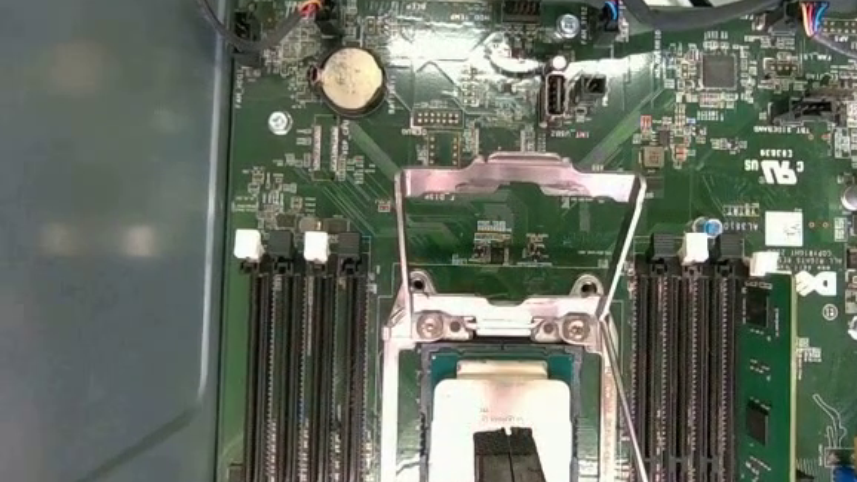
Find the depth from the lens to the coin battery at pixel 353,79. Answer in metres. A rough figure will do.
0.19
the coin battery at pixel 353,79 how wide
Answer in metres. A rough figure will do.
0.02
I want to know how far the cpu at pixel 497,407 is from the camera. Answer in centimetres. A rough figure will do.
18
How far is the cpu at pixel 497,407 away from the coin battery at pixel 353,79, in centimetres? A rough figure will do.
11
